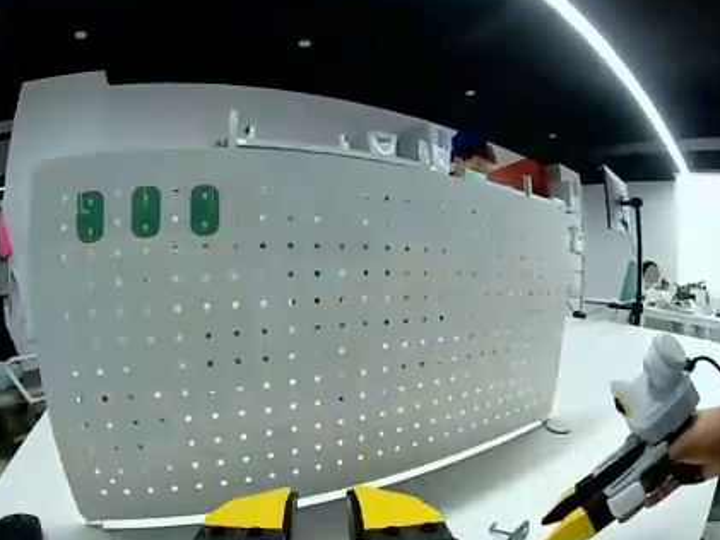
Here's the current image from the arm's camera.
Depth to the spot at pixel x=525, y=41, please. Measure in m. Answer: roughly 2.182 m
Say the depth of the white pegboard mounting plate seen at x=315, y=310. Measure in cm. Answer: roughly 33.8 cm
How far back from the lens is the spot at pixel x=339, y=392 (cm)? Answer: roughly 35.2 cm
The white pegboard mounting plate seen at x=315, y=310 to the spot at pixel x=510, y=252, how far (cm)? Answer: roughly 28.8 cm
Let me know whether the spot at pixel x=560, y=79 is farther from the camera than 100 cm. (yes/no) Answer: yes
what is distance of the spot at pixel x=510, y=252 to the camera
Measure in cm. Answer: roughly 46.7 cm
